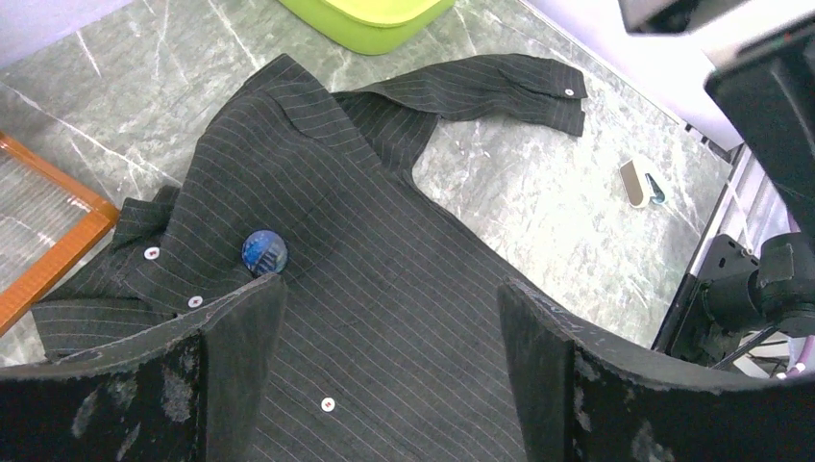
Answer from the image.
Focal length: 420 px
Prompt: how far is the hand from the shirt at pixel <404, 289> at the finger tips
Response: 26.6 cm

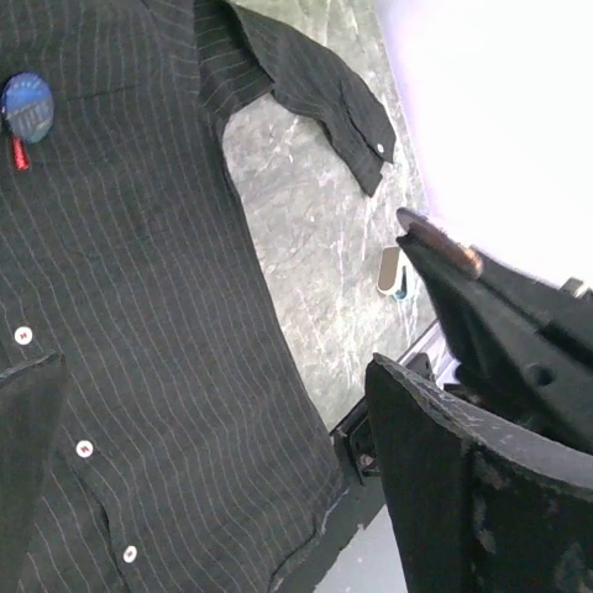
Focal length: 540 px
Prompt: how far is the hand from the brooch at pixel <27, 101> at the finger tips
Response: 27.1 cm

